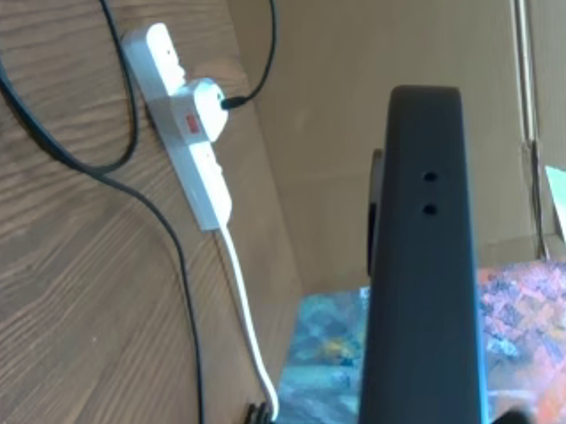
please estimate depth for the spot at pixel x=230, y=89
Tell me briefly.
The camera is separated from the spot at pixel x=230, y=89 by 33.0 inches.
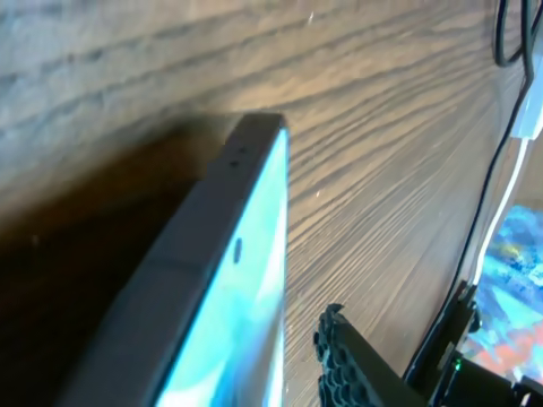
please estimate depth for the spot at pixel x=94, y=206
Tell me briefly.
The camera is separated from the spot at pixel x=94, y=206 by 2.6 inches.
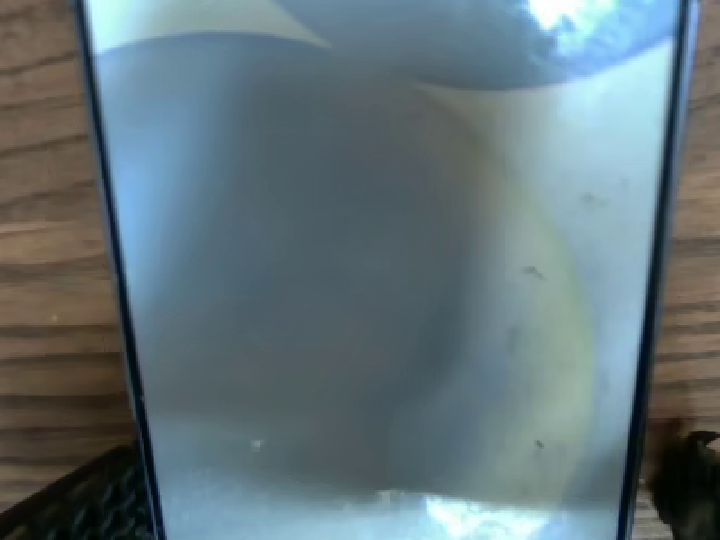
please estimate depth for the spot at pixel x=500, y=280
Tell me briefly.
The camera is separated from the spot at pixel x=500, y=280 by 3.0 inches.
